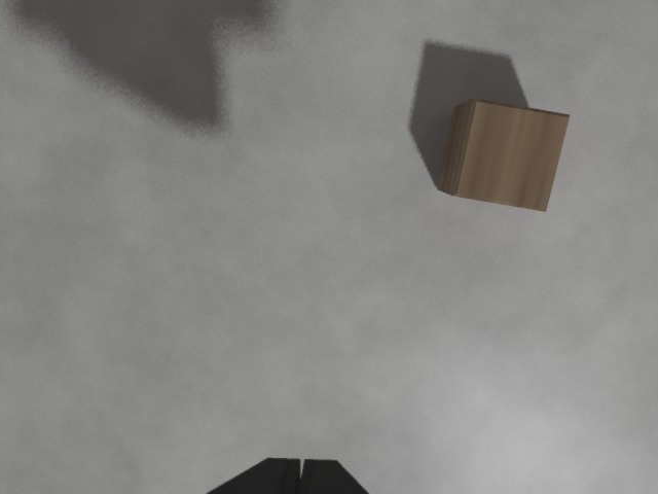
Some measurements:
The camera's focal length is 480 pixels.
Who's farther from the camera here, the cube @ <503, 153> or the surface at <514, 338>?
Answer: surface at <514, 338>
which of the surface at <542, 7> and the surface at <103, 359> does the camera see from farther away
Answer: surface at <103, 359>
The cube @ <503, 153> to the surface at <542, 7>, how far? Use inches. Leave out the unit.
Answer: 2.7
What is the depth value of the surface at <132, 197>? Use inches. Leave out the unit.
Answer: 8.0
How far from the camera would you say the surface at <98, 369> is? Use inches. Leave out the unit.
Answer: 8.7
